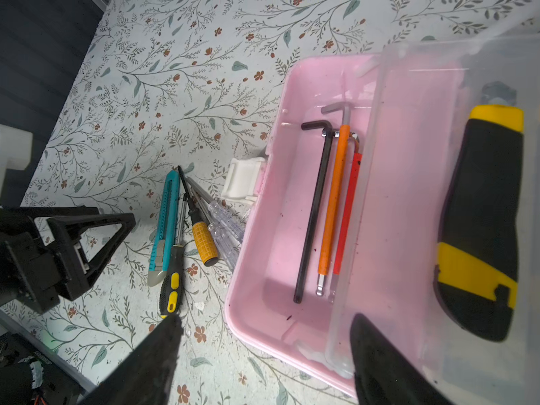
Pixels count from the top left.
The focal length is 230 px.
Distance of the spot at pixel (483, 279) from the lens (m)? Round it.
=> approx. 0.13 meters
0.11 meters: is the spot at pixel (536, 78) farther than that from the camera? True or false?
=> true
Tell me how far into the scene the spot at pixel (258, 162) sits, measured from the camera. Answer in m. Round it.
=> approx. 0.24 meters
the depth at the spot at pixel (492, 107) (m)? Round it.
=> approx. 0.16 meters
